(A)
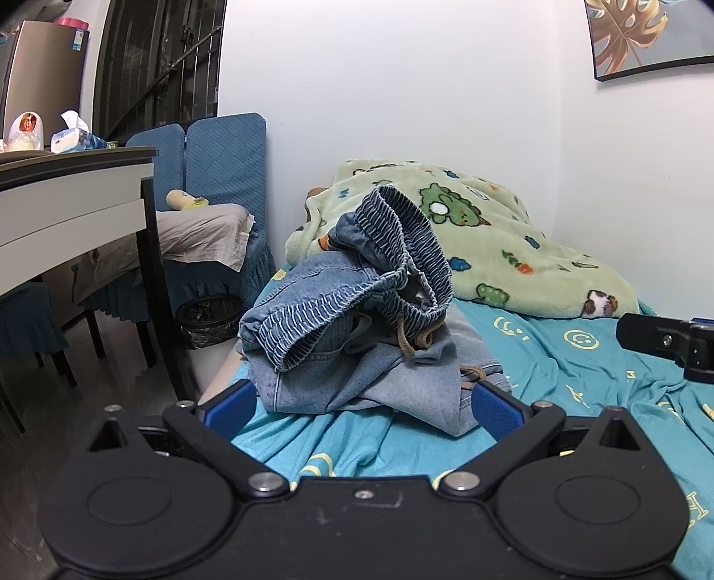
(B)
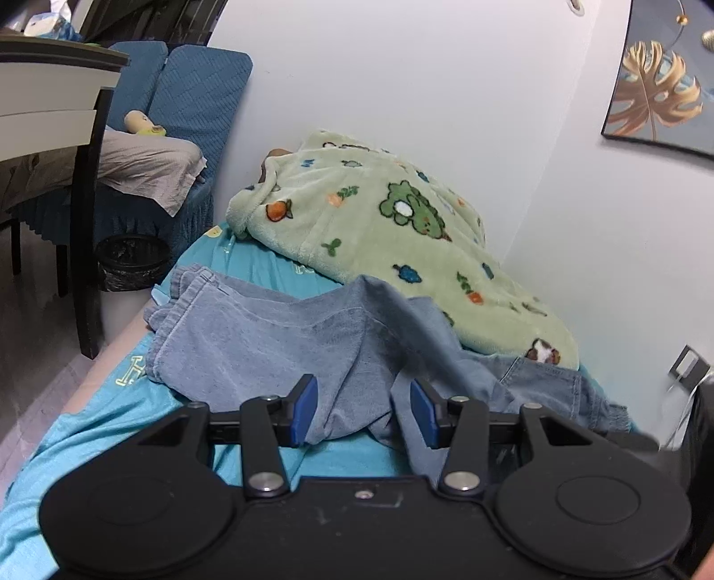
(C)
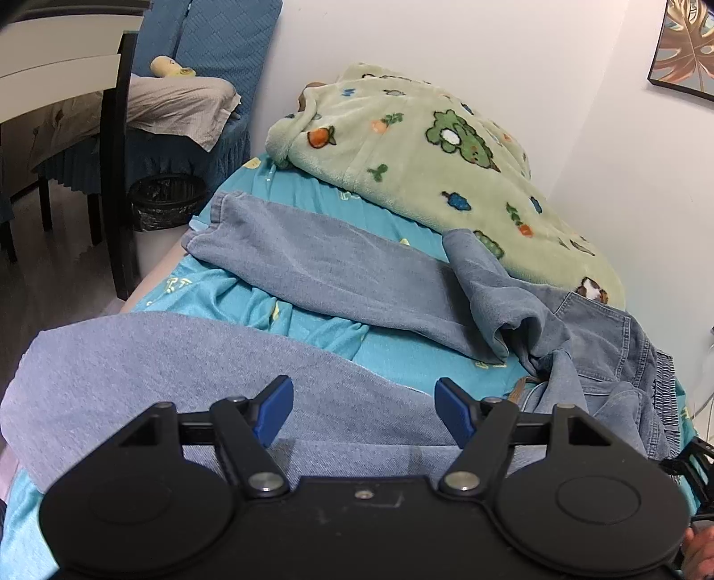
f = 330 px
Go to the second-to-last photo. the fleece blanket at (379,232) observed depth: 672 mm
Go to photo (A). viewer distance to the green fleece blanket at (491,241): 730 mm
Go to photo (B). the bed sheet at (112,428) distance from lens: 205 mm
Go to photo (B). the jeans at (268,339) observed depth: 398 mm
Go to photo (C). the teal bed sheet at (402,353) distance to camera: 329 mm
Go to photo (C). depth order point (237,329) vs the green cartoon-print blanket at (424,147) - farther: the green cartoon-print blanket at (424,147)
